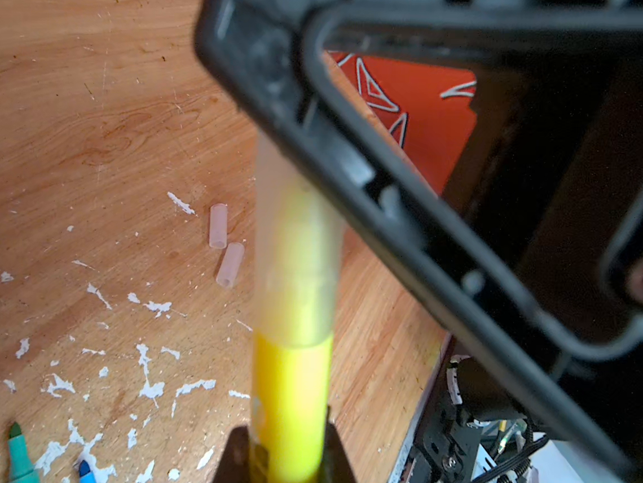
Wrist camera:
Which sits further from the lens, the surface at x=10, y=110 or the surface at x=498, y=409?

the surface at x=498, y=409

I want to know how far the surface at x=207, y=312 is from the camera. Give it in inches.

11.8 inches

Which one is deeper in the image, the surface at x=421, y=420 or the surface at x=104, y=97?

the surface at x=421, y=420

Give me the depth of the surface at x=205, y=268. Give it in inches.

12.3 inches

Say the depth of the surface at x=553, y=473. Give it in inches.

20.0 inches

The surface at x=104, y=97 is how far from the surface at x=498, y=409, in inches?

18.9 inches

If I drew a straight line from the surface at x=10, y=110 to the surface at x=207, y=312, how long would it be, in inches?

8.3 inches

